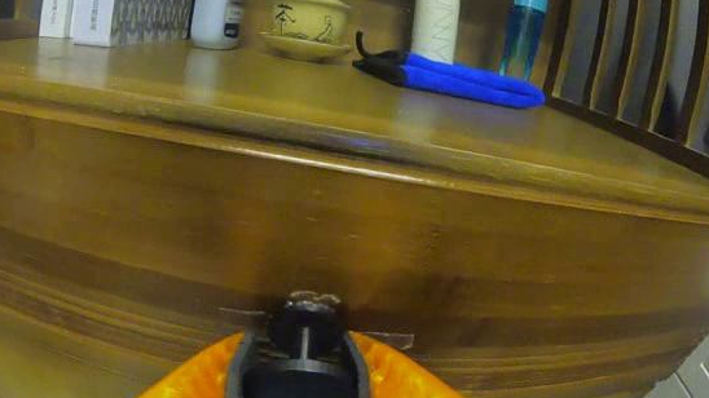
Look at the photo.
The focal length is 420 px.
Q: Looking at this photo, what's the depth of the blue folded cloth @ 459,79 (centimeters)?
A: 30.7 centimeters
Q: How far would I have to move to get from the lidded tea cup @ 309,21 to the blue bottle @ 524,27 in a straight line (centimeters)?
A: 21.3 centimeters
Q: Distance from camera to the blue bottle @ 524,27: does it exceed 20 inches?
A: No
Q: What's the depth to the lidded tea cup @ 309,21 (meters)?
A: 0.321 meters
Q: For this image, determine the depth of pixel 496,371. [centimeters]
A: 17.9 centimeters
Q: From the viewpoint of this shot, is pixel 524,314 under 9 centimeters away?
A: No
